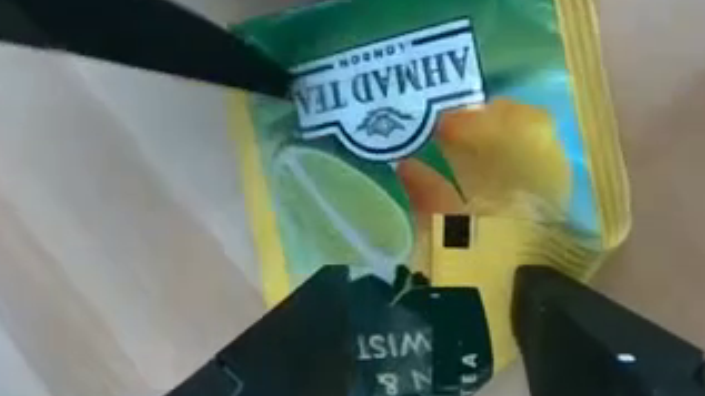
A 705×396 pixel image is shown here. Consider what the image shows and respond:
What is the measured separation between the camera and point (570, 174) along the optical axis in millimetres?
101

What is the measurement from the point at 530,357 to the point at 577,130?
0.106ft

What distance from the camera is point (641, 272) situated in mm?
94

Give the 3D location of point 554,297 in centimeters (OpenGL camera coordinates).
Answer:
(2.6, -1.3, -9.3)

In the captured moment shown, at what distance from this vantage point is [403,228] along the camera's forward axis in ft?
0.38

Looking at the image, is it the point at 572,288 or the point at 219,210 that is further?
the point at 219,210

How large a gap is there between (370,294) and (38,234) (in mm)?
90

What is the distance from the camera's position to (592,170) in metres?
0.10

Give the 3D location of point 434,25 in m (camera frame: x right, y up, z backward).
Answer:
(0.012, 0.026, -0.107)

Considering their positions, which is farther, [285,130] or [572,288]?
[285,130]

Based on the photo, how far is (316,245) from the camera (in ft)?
0.41

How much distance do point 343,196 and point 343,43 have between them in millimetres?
25

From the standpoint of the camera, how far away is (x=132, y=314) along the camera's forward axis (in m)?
0.16

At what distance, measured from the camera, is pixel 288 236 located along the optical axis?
127 mm

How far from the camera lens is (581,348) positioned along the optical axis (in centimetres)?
8.3

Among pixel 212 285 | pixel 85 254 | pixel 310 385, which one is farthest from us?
pixel 85 254

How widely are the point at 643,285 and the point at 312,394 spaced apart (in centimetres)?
4.8

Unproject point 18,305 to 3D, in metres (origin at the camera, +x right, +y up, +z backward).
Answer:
(-0.081, -0.026, -0.180)

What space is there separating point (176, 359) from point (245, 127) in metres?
0.05

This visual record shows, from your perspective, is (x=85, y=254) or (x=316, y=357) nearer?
(x=316, y=357)

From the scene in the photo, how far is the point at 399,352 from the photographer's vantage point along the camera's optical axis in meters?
0.12

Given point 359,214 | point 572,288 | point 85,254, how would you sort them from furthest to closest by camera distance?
1. point 85,254
2. point 359,214
3. point 572,288

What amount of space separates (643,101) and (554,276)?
0.088ft
